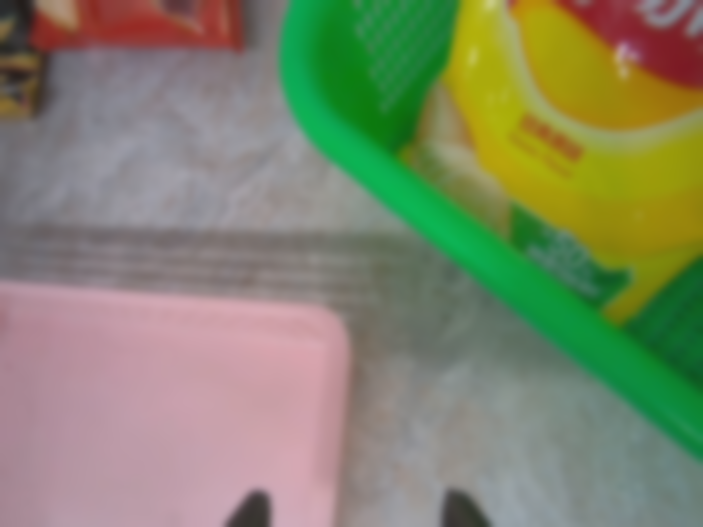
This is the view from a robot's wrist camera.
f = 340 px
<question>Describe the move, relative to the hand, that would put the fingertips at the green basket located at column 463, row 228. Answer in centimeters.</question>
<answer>3.9 cm right, 5.6 cm up and 6.6 cm forward</answer>
